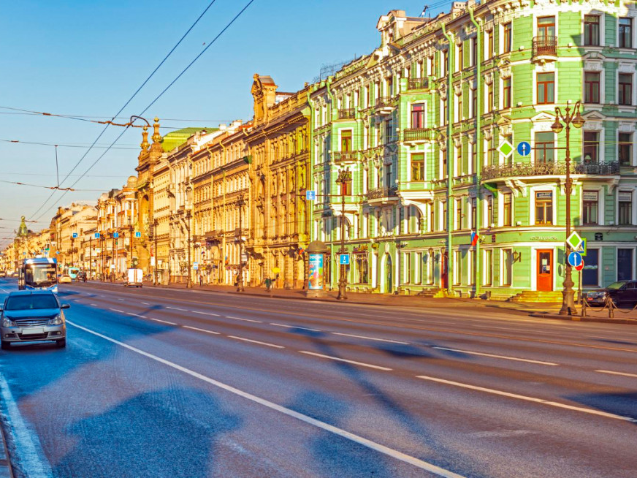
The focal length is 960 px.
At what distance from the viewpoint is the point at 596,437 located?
9811mm

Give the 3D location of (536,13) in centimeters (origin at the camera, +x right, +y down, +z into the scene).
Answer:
(1207, -1247, 5312)

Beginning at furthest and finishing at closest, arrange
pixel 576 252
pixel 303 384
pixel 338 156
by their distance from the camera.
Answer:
pixel 338 156, pixel 576 252, pixel 303 384

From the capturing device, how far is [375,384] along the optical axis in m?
14.7

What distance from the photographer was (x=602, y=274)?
2112 inches

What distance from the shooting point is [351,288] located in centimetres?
7571

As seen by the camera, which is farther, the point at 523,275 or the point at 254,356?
the point at 523,275

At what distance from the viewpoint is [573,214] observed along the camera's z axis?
2100 inches

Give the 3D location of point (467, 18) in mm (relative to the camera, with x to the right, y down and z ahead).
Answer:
(8919, -13148, 57288)

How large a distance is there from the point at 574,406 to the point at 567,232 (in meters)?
29.3

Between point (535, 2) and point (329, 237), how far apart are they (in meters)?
31.3

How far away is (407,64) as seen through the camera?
65548 mm

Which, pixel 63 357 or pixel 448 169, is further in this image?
pixel 448 169

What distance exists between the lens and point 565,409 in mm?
11742

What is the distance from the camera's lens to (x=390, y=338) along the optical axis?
24608mm

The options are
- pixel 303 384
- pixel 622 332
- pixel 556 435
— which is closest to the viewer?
pixel 556 435

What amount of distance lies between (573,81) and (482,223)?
960 cm

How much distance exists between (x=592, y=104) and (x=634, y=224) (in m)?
7.14

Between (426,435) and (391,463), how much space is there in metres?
1.43

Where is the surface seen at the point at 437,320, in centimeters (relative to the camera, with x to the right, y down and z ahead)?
(435, 299, 3519)

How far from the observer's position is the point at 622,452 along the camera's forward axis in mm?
9030

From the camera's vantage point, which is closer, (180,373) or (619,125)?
(180,373)

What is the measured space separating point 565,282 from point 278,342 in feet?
65.1
